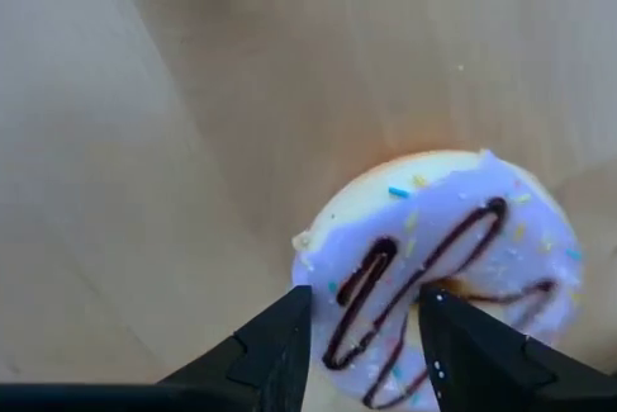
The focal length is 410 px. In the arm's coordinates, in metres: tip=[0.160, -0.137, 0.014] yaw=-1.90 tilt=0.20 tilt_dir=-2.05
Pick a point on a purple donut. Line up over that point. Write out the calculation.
Purple donut: at (442, 274)
Spot straight below the gripper: (369, 303)
Gap right in the image ≈ 0.019 m
Gap up in the image ≈ 0.007 m
Image right, in the arm's axes = (cos(yaw), sin(yaw)) = (cos(-1.90), sin(-1.90)) = (-0.323, -0.946)
Image up, in the arm's axes = (-sin(yaw), cos(yaw)) = (0.946, -0.323)
Move = gap right × image right + gap up × image up = 0.019 × (-0.323, -0.946) + 0.007 × (0.946, -0.323) = (0.000, -0.020) m
New position = tip + move = (0.160, -0.137) + (0.000, -0.020) = (0.160, -0.157) m
Distance to move = √(0.000² + (-0.020)²) = 0.02000 m
Already lined up (within 0.02 m)? 0.02000 ≥ 0.02, so no
